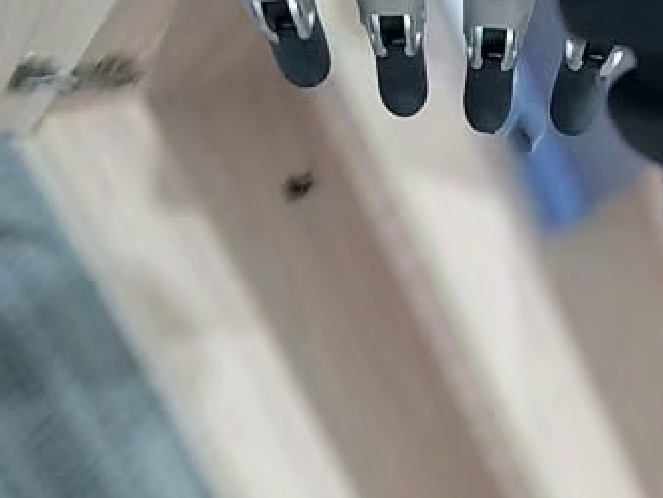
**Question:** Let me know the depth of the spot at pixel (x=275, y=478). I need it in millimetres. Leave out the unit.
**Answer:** 701

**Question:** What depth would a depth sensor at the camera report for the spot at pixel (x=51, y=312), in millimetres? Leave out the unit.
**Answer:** 695

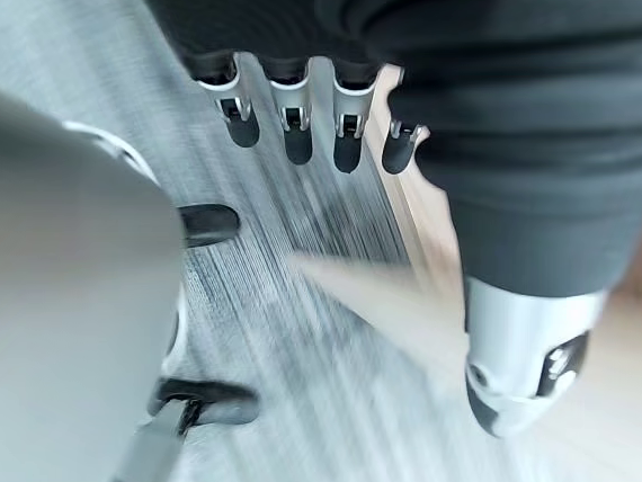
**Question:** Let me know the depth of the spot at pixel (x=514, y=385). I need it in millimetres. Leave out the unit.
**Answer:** 77

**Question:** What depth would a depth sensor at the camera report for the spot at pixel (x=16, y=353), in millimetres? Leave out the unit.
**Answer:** 124

